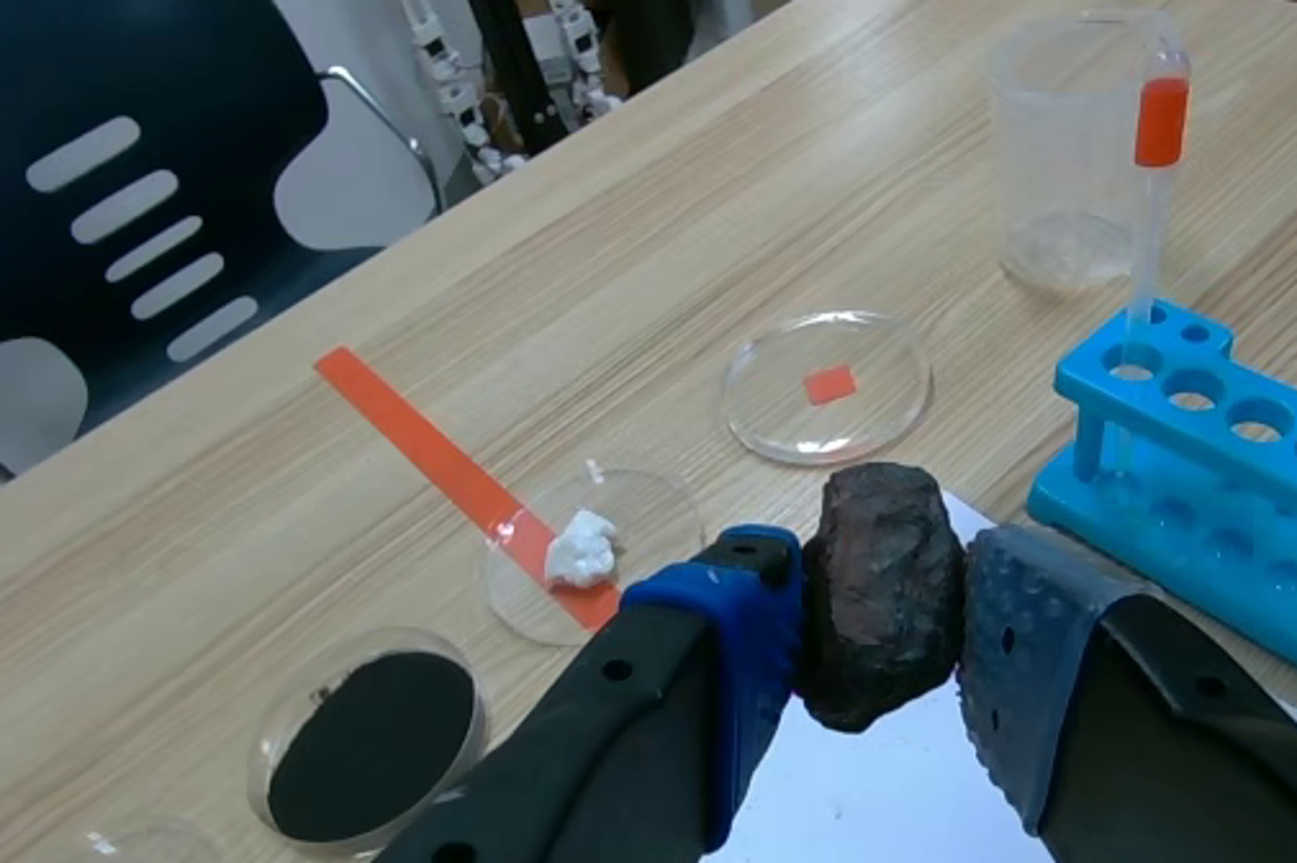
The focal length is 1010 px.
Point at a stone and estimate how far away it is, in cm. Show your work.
Location: (882, 556)
Edges: (876, 717), (891, 463)
Size in pixels = √((891 - 876)² + (717 - 463)²) = 254 px
Real size ≈ 3.3 cm
Depth = focal length · real size / size in pixels = 1010 · 3.3 / 254 = 13.1 cm
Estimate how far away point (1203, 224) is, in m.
0.474
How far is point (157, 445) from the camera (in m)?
0.516
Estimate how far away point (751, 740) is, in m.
0.127
